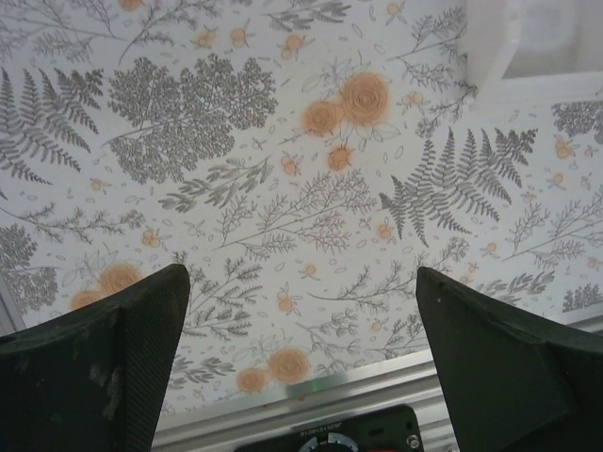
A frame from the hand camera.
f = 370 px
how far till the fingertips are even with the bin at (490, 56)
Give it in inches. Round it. 8 in
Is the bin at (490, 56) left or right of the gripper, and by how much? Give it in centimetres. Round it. right: 14 cm
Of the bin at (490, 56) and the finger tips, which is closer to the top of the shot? the bin at (490, 56)
